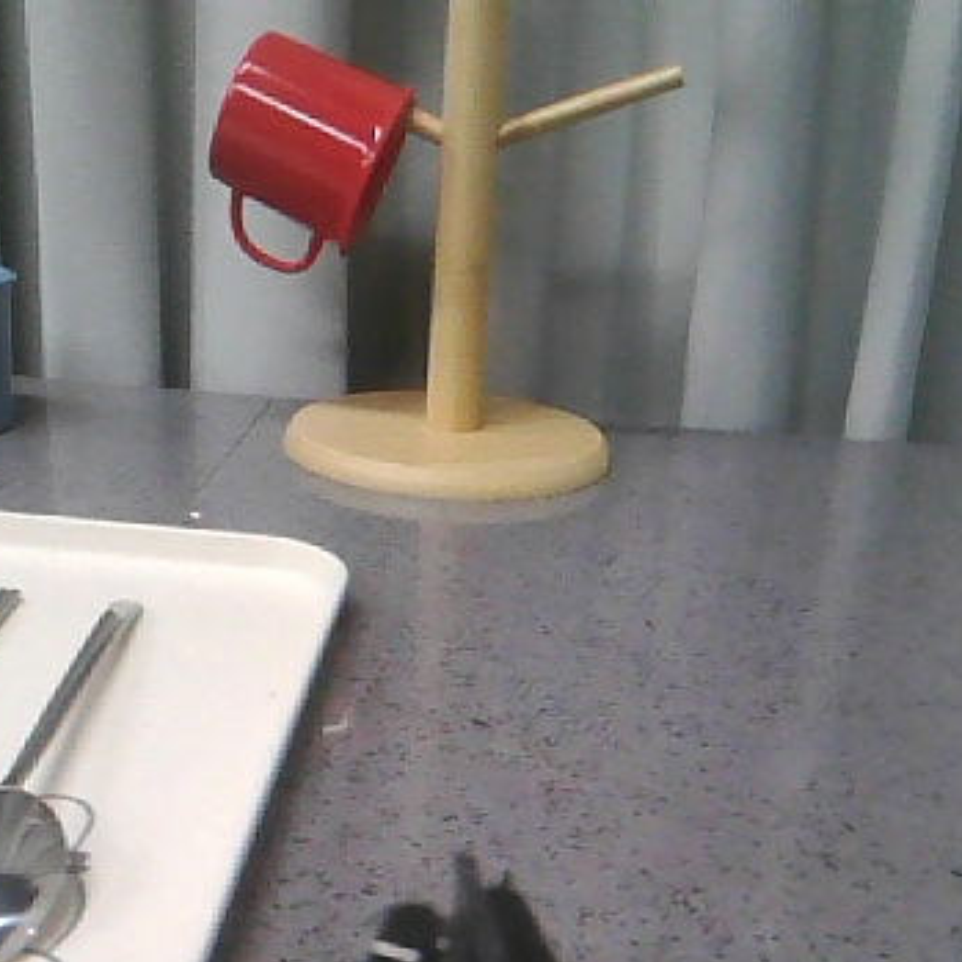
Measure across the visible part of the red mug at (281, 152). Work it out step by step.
Physical span: about 7.1 cm
Edges: (217, 125), (379, 194)
Span in pixels = sqrt((379 - 217)^2 + (194 - 125)^2) = 176 px
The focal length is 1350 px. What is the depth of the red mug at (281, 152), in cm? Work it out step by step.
Depth = focal length * physical span / span in pixels = 1350 * 7.1 / 176 = 54.5 cm
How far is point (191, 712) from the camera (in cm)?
36.7
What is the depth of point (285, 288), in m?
0.693
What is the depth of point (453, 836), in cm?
32.0
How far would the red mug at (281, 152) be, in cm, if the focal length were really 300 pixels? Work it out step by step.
Depth = focal length * physical span / span in pixels = 300 * 7.1 / 176 = 12.1 cm
